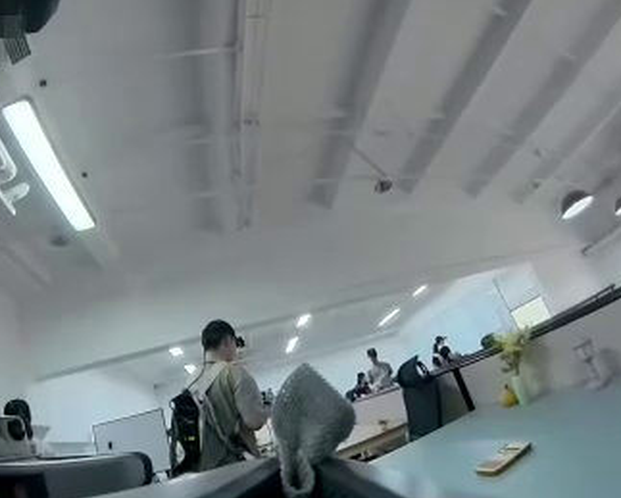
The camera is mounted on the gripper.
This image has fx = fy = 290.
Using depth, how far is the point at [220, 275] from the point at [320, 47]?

around 2.48 m

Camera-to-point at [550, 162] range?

around 4.48 m

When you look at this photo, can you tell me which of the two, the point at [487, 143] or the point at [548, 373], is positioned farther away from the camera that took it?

the point at [487, 143]

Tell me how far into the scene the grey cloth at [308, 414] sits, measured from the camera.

around 0.09 m

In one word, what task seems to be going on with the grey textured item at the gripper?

Holding

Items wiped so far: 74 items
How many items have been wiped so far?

So far, 74 items have been wiped.

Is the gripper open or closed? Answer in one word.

Closed

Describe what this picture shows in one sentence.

A tilted view of a bright room with a white ceiling, showing a grey textured item at the bottom centre, a person wearing a backpack, other people further back, and a pale table with a vase of yellow flowers on the right.

